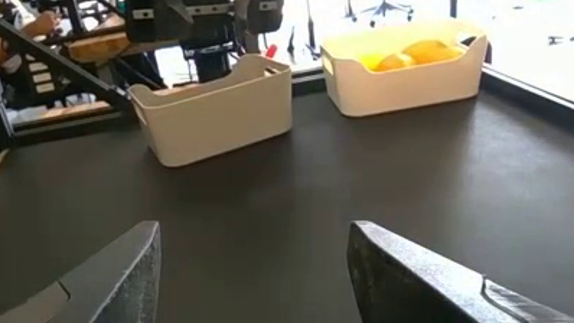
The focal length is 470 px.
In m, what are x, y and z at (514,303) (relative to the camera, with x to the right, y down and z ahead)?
(0.032, 0.021, 0.072)

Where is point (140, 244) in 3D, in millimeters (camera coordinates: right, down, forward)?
(-28, 16, 88)

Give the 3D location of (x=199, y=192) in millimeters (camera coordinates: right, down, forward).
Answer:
(-93, 33, 491)

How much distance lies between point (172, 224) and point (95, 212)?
0.332 ft

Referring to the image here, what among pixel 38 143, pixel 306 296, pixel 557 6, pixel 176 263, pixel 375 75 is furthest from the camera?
pixel 557 6

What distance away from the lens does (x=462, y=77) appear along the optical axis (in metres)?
0.623

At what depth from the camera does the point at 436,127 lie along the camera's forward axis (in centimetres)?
56.7

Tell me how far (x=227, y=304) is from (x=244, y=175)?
0.674ft

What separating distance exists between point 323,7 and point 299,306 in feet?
10.391

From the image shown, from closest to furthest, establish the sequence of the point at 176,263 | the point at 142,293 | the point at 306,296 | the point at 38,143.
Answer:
the point at 142,293 < the point at 306,296 < the point at 176,263 < the point at 38,143

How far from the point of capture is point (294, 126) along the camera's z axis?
0.634 m

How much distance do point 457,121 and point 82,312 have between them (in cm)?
56.5

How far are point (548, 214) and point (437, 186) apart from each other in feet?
0.290

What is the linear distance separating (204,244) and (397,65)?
0.367m

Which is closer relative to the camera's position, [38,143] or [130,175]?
[130,175]

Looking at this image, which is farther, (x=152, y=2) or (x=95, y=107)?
(x=95, y=107)

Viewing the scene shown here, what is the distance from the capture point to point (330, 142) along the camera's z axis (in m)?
0.567

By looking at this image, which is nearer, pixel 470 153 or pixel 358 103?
pixel 470 153

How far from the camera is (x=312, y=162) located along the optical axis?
52.4 centimetres

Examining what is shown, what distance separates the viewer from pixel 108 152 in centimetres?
63.7

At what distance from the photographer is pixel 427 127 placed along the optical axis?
0.570 metres

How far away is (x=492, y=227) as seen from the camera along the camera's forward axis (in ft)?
1.252

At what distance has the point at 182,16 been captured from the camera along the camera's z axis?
1.631ft
